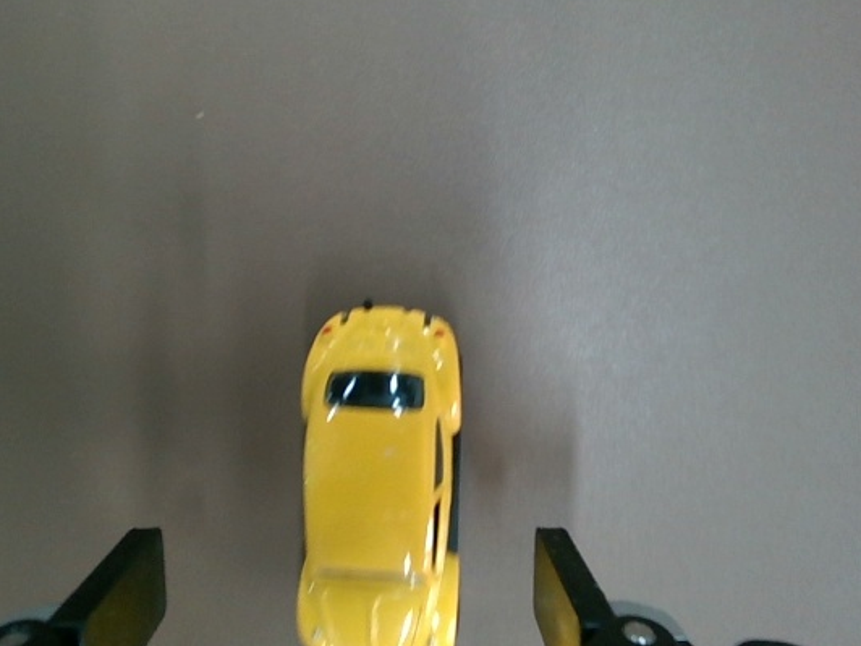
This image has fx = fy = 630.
Query: Which side of the fingers is the yellow beetle car seen at (379, 580) on, and how far over, in metres? Leave out the unit. Use signs: + is right.
Result: +0.008
Query: What vertical jog, in the gripper's frame, puts the fingertips in line with the yellow beetle car seen at (379, 580), in metres? Leave out the unit. Use signs: + is up.
Result: -0.010
